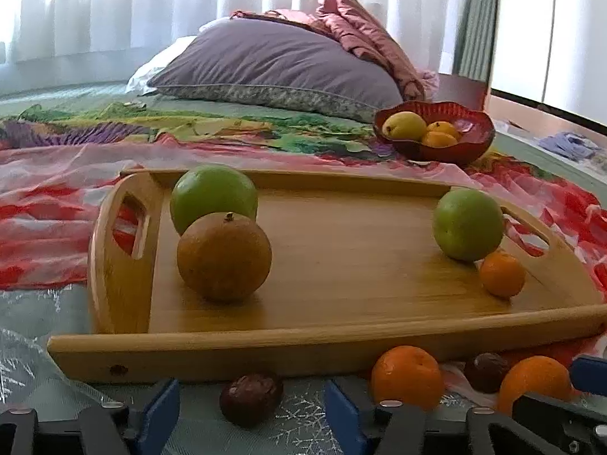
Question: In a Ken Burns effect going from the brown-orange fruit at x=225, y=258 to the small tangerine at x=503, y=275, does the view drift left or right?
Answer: right

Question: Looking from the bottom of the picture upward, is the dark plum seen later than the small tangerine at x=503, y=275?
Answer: no

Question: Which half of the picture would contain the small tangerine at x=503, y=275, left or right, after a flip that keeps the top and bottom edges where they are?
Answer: left

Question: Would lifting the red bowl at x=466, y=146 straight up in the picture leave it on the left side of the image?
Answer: no

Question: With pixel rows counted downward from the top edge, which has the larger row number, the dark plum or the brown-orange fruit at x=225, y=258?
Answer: the dark plum

